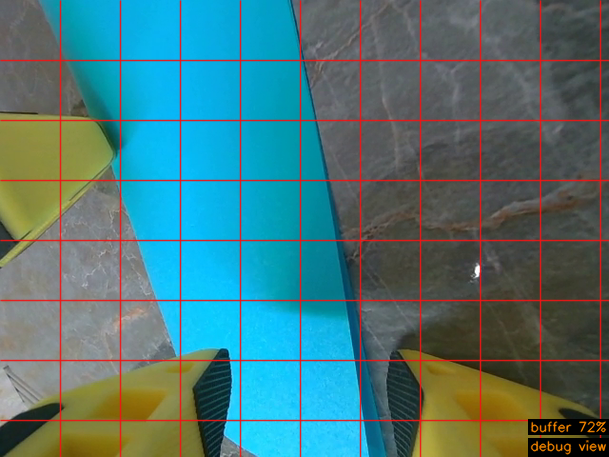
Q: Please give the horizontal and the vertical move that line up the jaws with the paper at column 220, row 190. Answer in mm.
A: 25 left and 35 up
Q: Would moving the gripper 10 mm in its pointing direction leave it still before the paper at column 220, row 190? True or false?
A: True
